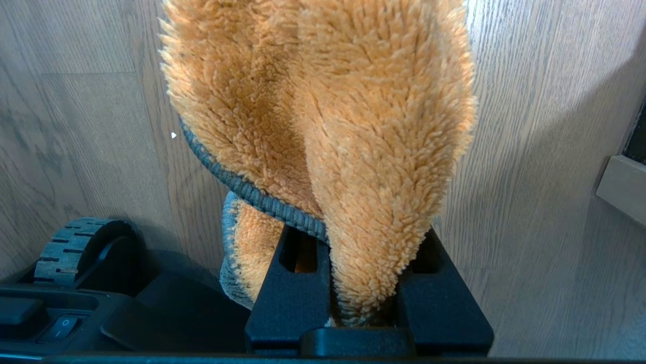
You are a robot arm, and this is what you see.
Is it the spot at pixel (154, 62) or the spot at pixel (563, 256) that's closer to the camera? Reply in plain English.
The spot at pixel (154, 62) is in front.
If I'm looking through this camera, how far away is the spot at pixel (578, 348)? Reply in plain English.
Close to 58.9 cm.
Distance from the spot at pixel (139, 78) to the spot at pixel (42, 103)? Reply in plain English.
It's about 14.4 cm.
I'd like the distance from the camera to the spot at pixel (507, 66). Reply in plain English.
Close to 37.8 cm.
Is the camera closer to the spot at pixel (600, 34) than to the spot at pixel (42, 103)?
Yes.
